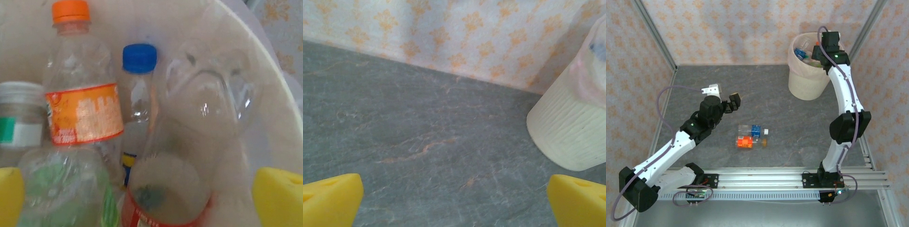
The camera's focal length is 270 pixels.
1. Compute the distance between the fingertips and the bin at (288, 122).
Roughly 3.4 inches.
